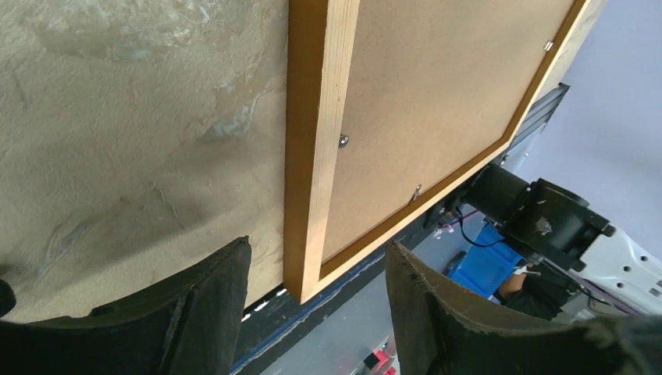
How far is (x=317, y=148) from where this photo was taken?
0.147 metres

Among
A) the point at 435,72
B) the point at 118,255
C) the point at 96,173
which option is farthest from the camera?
the point at 435,72

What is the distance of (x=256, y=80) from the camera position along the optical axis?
127mm

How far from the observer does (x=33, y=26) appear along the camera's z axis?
0.251 ft

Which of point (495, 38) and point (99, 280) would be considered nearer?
point (99, 280)

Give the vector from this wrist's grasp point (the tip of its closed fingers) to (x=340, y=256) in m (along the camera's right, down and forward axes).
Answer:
(0.011, 0.025, 0.105)

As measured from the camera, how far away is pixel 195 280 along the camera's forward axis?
0.306 ft

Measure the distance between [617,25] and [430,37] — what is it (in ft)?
1.702

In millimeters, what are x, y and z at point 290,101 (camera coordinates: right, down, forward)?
(-19, -38, 142)

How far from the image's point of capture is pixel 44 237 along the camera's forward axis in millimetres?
105

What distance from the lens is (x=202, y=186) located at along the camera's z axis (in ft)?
0.454

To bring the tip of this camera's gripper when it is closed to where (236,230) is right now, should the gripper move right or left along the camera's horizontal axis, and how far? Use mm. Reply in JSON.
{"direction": "left", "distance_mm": 43}

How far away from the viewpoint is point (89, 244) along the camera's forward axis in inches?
4.60

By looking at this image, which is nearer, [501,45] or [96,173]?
[96,173]

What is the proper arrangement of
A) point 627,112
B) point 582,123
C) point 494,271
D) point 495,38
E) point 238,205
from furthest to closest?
point 494,271 > point 582,123 > point 627,112 > point 495,38 > point 238,205

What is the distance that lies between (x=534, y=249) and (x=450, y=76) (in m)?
0.259

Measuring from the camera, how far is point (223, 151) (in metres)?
0.136

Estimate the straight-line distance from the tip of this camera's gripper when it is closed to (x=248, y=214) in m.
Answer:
0.044

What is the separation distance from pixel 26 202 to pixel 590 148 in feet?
2.438

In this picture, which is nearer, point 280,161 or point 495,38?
point 280,161

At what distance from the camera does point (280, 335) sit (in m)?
0.295

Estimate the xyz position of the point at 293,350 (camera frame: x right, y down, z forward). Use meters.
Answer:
(-0.044, 0.165, 0.344)

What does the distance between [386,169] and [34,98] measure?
0.609 feet

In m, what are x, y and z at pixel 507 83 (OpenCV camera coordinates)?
(0.160, -0.099, 0.310)

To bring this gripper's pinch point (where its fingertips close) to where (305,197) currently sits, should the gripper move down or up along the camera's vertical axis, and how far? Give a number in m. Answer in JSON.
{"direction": "up", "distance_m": 0.021}

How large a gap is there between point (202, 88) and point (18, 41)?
47mm

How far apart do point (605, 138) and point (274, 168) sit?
0.647 m
